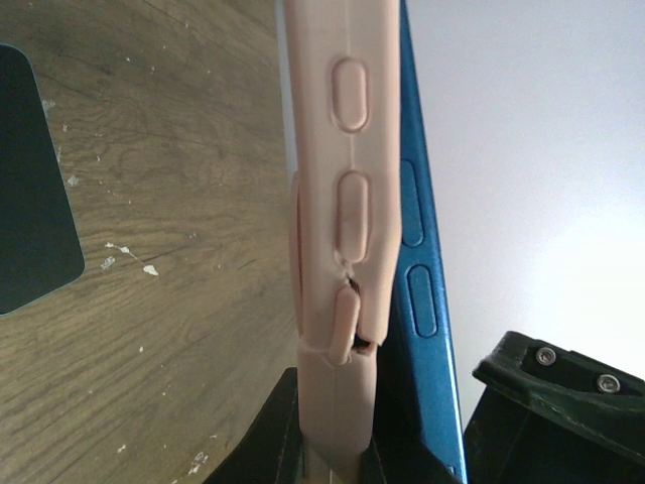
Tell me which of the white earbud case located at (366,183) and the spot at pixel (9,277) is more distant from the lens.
no white earbud case in this image

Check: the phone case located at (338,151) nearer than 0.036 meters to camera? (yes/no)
no

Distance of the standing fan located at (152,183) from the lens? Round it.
not in this picture

